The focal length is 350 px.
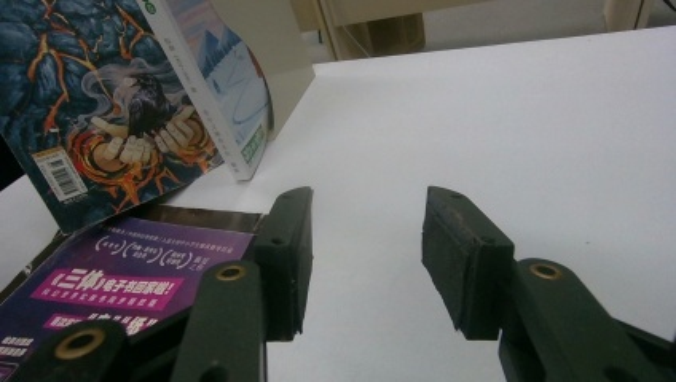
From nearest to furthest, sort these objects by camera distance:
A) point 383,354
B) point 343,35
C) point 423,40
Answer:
point 383,354
point 343,35
point 423,40

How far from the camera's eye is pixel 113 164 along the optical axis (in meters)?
0.29

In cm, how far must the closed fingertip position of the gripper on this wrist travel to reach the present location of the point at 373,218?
12.4

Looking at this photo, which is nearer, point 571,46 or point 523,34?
point 571,46

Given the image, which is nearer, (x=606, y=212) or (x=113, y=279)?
(x=606, y=212)

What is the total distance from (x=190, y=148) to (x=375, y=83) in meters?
0.20

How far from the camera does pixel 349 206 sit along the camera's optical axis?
0.25 m

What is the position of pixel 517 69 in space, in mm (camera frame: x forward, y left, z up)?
(316, -165, 112)

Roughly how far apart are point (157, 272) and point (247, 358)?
0.22 metres

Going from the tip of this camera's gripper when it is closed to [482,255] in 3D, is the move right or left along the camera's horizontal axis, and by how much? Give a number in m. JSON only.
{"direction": "right", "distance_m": 0.021}

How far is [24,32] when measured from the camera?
249mm

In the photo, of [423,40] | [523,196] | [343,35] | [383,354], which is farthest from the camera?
[423,40]

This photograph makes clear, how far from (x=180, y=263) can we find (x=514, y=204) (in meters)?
0.22

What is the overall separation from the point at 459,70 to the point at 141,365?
1.168ft

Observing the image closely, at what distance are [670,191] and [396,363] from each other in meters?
0.17

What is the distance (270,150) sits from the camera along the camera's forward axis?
1.101 ft

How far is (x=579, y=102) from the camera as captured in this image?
26.0 centimetres

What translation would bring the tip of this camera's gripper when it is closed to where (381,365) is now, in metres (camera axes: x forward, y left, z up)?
(0.054, -0.012, -0.077)

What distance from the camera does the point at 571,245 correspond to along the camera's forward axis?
181 mm

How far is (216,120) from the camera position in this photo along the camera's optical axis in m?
0.27

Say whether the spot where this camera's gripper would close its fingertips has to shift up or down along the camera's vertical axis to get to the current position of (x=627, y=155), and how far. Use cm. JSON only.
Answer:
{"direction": "up", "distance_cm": 2.9}

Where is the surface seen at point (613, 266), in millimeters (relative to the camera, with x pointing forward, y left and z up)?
(168, -134, -37)

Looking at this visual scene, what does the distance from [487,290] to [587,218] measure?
0.16 metres

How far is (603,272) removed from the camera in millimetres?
167

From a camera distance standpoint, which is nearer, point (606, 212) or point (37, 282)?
point (606, 212)

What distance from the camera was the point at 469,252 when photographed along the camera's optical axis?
0.240ft

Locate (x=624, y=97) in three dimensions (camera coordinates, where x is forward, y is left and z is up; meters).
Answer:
(0.249, -0.208, 0.068)
